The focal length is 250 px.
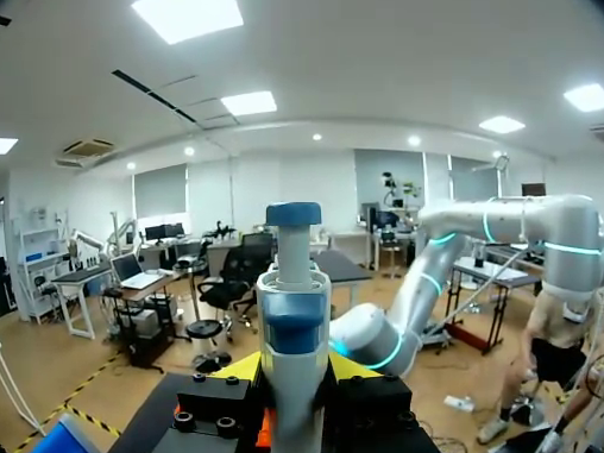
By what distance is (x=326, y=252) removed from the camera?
2842 millimetres

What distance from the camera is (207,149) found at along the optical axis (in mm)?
4394

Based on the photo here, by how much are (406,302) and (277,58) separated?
2215 millimetres

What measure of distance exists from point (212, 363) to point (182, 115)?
9.610ft

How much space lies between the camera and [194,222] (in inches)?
209.77

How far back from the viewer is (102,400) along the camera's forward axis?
1.122 m

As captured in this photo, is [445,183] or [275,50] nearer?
[275,50]

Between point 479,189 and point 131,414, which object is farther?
point 479,189

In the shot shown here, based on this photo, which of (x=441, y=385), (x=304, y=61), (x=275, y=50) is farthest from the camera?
(x=304, y=61)

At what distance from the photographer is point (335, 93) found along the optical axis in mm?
2682

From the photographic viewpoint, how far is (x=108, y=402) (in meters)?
1.116

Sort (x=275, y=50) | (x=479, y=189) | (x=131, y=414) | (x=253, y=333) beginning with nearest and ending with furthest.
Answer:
(x=131, y=414)
(x=275, y=50)
(x=253, y=333)
(x=479, y=189)

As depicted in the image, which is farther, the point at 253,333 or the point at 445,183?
the point at 445,183

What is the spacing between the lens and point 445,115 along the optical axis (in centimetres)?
300.8

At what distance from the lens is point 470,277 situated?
12.242 ft

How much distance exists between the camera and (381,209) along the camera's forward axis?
17.151 ft

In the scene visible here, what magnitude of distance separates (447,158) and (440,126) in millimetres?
2100

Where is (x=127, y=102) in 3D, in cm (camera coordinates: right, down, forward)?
(-184.3, -142.9, 202.3)

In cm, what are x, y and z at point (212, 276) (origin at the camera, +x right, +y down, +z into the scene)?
(-145.3, 78.7, 385.3)

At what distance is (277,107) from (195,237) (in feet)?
11.340

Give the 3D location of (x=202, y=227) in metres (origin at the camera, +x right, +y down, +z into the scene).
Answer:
(-2.196, -0.012, 5.322)

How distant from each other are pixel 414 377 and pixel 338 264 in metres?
1.186

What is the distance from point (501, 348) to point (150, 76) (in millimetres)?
4132
